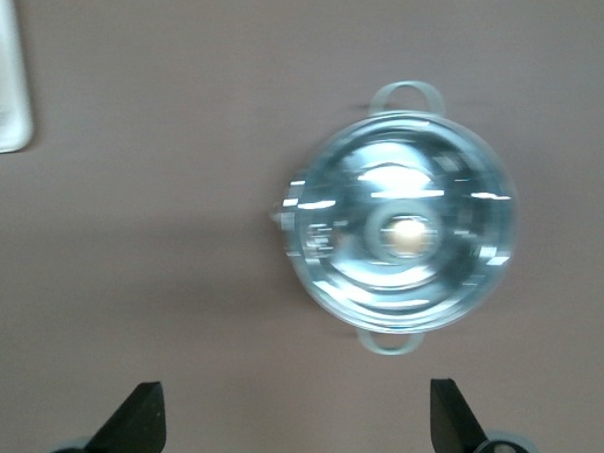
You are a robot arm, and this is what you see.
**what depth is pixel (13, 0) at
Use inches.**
From the lens, pixel (13, 0) is about 23.9 inches away.

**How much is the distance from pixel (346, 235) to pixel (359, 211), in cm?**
The distance of pixel (346, 235) from pixel (359, 211) is about 3.4 centimetres.

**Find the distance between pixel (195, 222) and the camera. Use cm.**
Looking through the camera, pixel (195, 222) is about 63.0 centimetres away.

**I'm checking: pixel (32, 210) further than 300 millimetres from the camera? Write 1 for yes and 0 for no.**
1

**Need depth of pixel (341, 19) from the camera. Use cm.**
The estimated depth of pixel (341, 19) from the camera is 57.3 centimetres.

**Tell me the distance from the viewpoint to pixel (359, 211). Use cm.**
Measured from the camera, pixel (359, 211) is 57.2 centimetres away.

